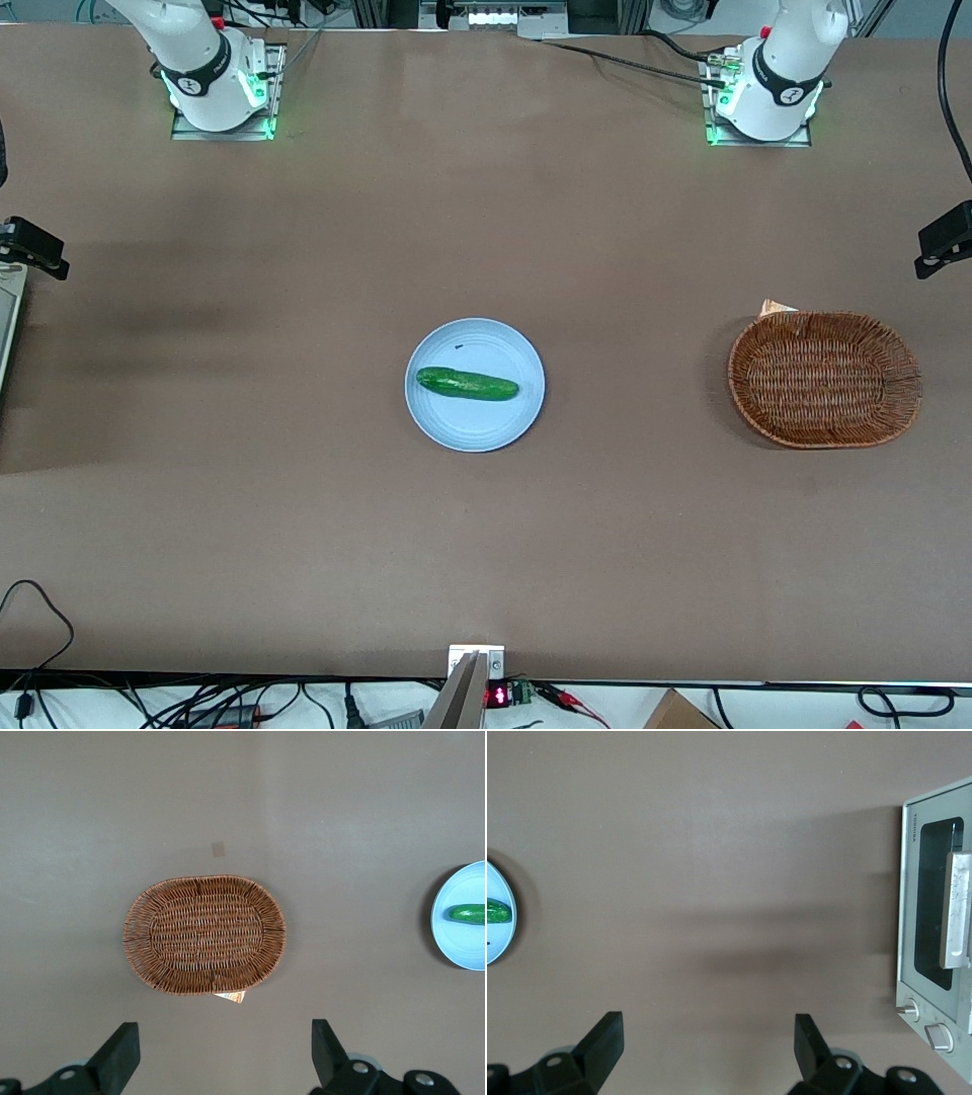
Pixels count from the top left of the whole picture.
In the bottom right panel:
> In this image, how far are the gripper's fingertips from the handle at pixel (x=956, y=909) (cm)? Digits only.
31.7
